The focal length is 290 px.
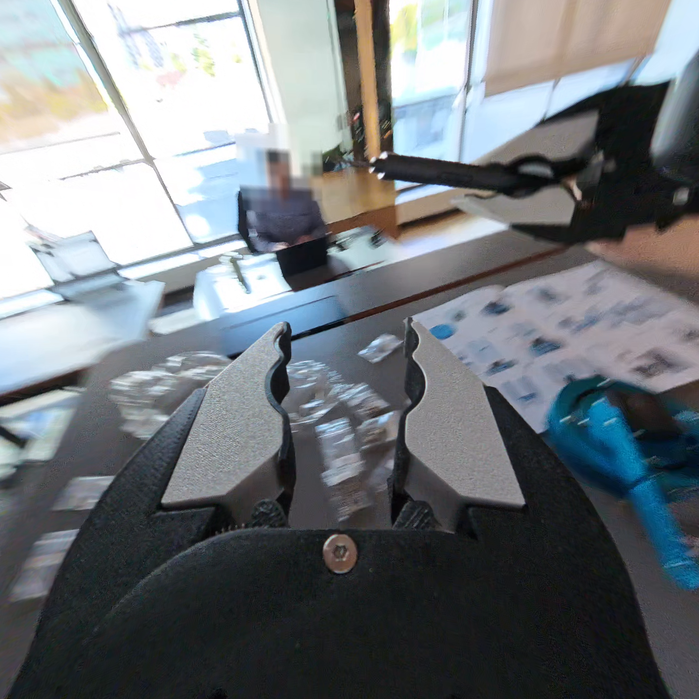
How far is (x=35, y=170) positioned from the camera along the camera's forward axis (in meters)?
2.490

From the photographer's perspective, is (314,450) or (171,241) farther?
(171,241)

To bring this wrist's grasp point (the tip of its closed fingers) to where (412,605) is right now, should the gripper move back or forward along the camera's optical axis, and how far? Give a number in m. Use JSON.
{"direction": "back", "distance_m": 0.109}

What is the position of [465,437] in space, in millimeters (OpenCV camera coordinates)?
(30, 23, 75)

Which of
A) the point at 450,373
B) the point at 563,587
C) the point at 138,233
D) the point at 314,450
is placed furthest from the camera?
the point at 138,233

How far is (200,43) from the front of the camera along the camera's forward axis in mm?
2377

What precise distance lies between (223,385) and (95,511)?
1.64 inches

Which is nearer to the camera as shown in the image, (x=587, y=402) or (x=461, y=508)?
(x=461, y=508)

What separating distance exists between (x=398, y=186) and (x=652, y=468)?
393.9 cm

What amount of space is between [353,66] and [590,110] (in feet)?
9.682

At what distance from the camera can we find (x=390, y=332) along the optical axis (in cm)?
54.3

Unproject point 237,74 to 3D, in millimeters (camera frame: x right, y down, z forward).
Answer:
(-974, -2397, 2559)

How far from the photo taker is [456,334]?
508mm

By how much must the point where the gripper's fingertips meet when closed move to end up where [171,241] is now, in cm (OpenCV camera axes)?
(-191.2, -114.3, 300.2)

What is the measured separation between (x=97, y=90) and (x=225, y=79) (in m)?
0.999

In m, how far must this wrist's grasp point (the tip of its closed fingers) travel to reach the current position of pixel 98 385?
0.612

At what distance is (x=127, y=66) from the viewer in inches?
91.47

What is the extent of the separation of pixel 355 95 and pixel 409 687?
10.470 feet

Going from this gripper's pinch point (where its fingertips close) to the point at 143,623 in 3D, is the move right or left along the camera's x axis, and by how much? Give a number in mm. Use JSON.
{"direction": "left", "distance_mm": 30}

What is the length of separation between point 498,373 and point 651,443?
7.40 inches

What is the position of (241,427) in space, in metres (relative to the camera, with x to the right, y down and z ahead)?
(-0.029, 0.021, 0.079)

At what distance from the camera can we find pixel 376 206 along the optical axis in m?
2.993

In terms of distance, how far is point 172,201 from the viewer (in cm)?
292.1

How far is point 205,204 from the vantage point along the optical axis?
3058 millimetres

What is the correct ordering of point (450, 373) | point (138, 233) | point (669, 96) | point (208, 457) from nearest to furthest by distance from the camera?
point (208, 457) < point (450, 373) < point (669, 96) < point (138, 233)

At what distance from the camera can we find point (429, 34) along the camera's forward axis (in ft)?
9.240

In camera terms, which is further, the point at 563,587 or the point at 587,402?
the point at 587,402
